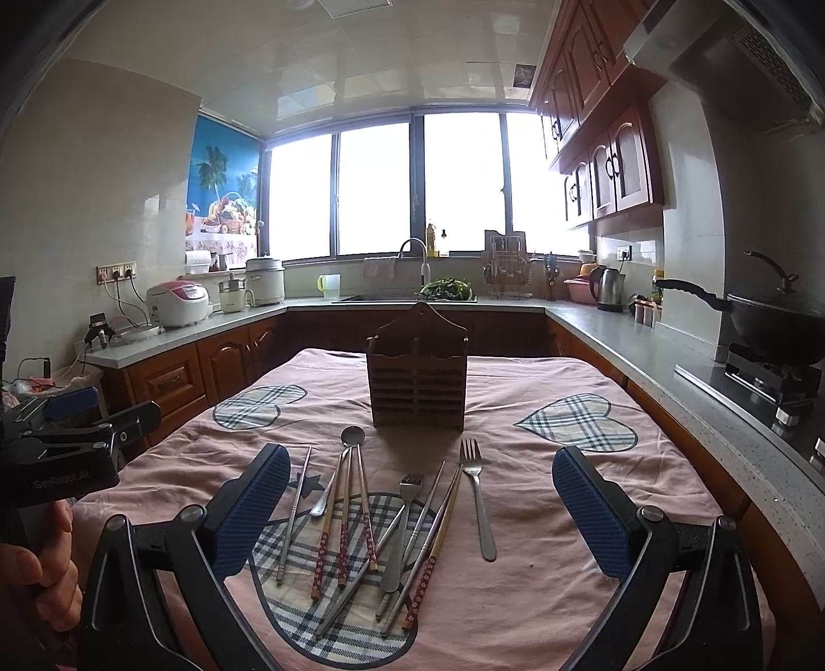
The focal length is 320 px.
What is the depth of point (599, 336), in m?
0.843
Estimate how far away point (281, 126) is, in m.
1.986
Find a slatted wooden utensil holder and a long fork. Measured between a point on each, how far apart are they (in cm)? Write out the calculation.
Slatted wooden utensil holder: pixel (416, 357), depth: about 45.1 cm
Long fork: pixel (471, 457), depth: about 39.4 cm
Gap in the image plane: about 14.7 cm
Depth gap = 45.1 - 39.4 = 5.7 cm
Total distance = sqrt(gap in the image plane^2 + depth gap^2) = sqrt(14.7^2 + 5.7^2) = 15.8 cm
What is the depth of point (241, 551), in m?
0.066
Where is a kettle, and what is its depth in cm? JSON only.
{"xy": [608, 297], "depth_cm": 141.4}
